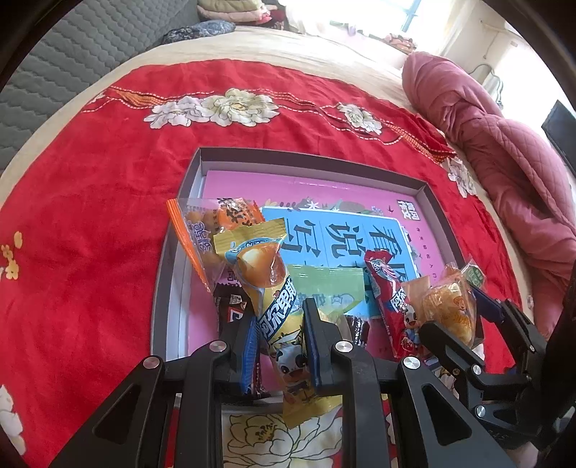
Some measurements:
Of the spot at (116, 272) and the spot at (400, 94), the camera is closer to the spot at (116, 272).
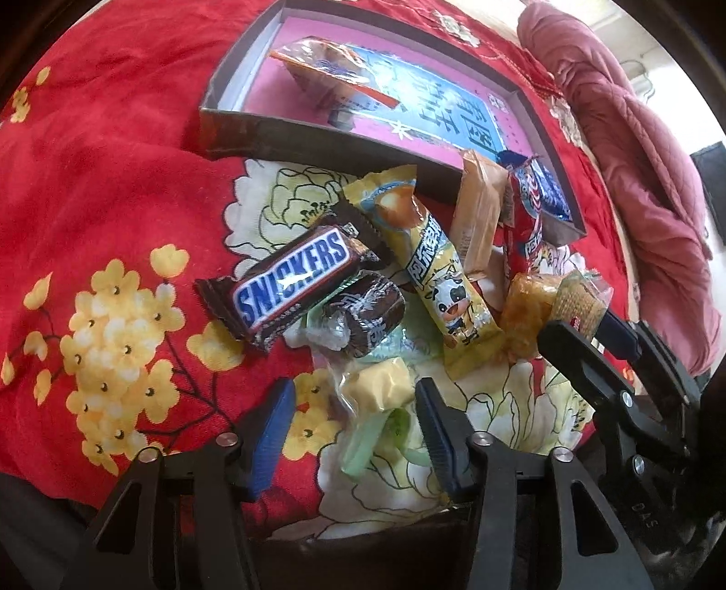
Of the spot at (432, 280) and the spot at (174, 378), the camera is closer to the spot at (174, 378).
